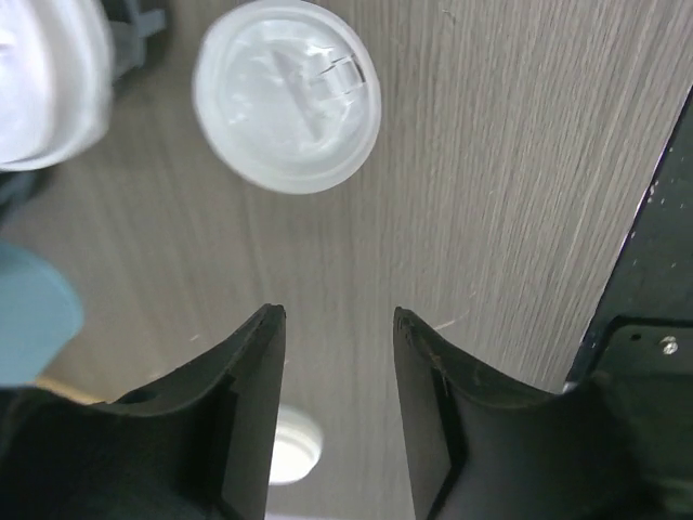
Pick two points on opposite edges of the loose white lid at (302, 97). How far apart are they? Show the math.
Real size ≈ 9.7 cm
Edges: (193, 97), (380, 97)
Size in pixels = 380 − 193 = 187 px
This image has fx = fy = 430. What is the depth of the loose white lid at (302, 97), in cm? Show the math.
Depth = focal length × real size ÷ size in pixels = 430 × 9.7 ÷ 187 = 22.3 cm
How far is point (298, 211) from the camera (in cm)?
25.7
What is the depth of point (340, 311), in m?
0.30
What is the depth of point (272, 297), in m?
0.30
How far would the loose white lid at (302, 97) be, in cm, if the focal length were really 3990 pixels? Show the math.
Depth = focal length × real size ÷ size in pixels = 3990 × 9.7 ÷ 187 = 207.0 cm
